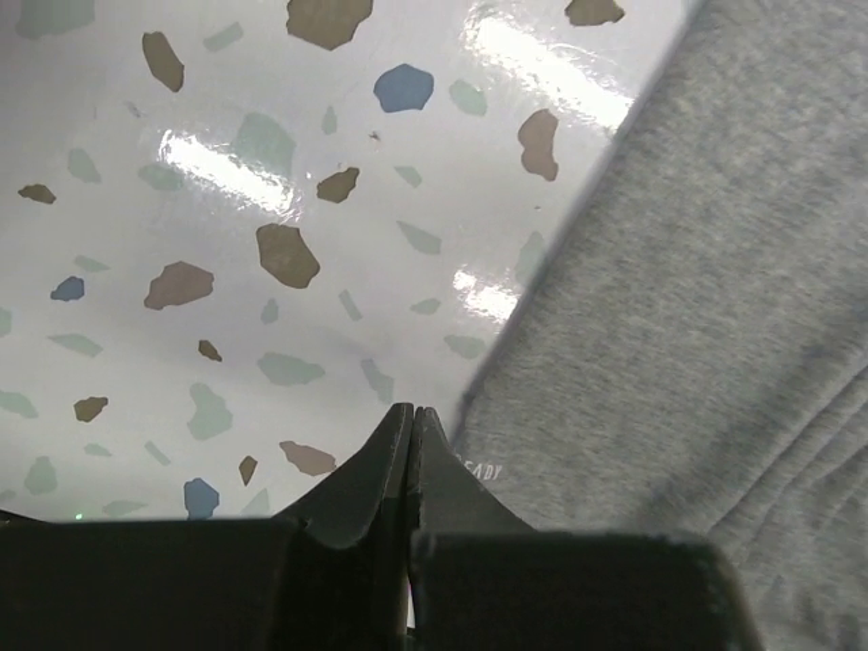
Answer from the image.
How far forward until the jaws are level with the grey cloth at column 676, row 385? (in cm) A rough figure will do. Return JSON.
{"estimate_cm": 3}
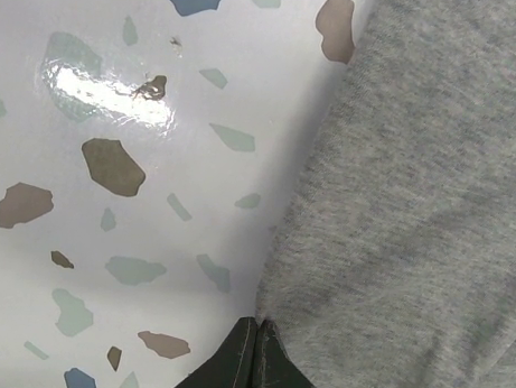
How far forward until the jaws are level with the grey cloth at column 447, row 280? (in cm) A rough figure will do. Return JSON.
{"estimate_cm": 2}
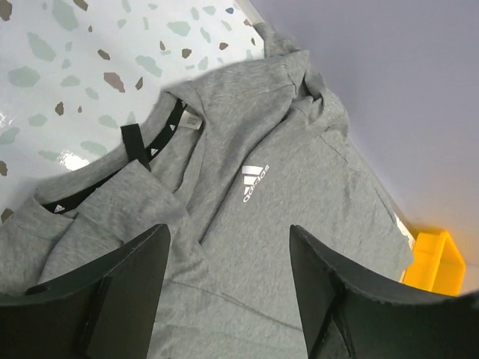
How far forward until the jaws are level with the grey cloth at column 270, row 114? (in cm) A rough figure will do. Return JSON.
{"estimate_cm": 21}
